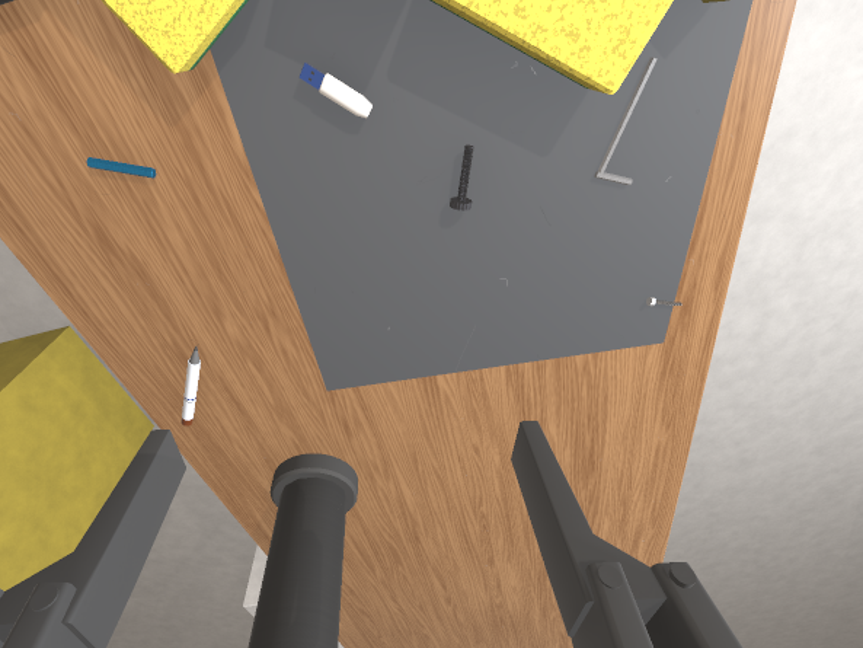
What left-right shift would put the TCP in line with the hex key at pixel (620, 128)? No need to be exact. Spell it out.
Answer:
Sixteen centimetres to the right
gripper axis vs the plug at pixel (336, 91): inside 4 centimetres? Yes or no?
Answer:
No
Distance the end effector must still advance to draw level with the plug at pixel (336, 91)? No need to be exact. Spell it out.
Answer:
Nineteen centimetres
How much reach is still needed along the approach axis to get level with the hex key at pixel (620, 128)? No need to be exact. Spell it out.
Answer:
Twenty centimetres
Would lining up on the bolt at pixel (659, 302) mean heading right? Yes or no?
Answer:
Yes
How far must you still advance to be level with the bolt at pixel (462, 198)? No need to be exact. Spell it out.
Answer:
Nineteen centimetres
